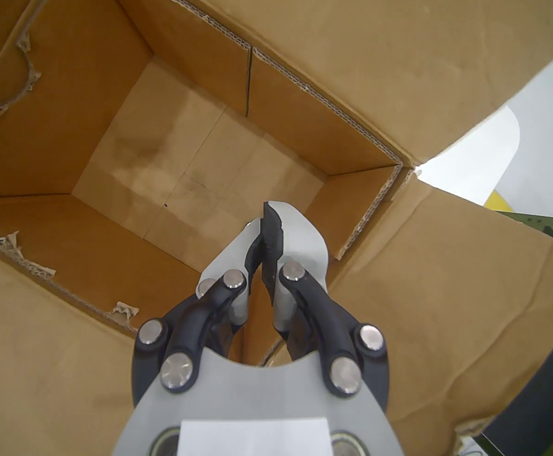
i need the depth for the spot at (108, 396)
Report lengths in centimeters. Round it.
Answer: 15cm
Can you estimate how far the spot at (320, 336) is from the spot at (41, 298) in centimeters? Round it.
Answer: 21cm
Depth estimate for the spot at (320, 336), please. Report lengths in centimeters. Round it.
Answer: 7cm
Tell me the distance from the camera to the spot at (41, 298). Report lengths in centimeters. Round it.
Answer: 15cm
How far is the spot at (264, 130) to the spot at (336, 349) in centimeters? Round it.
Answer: 29cm
